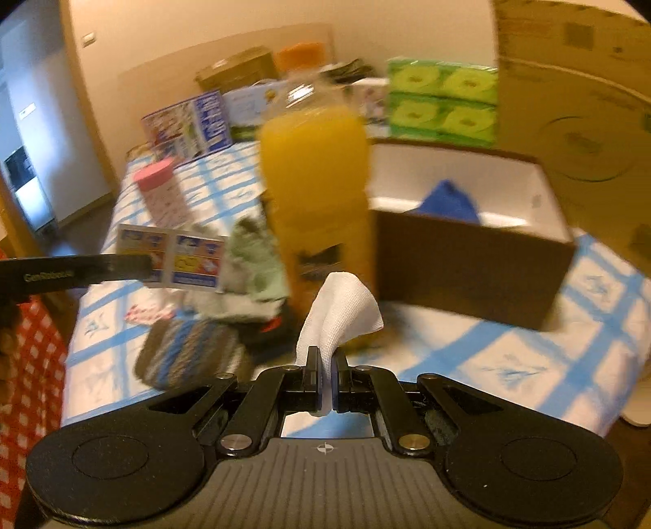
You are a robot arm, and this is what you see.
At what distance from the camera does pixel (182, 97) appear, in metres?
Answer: 1.364 metres
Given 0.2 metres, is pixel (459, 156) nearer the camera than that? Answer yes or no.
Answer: no
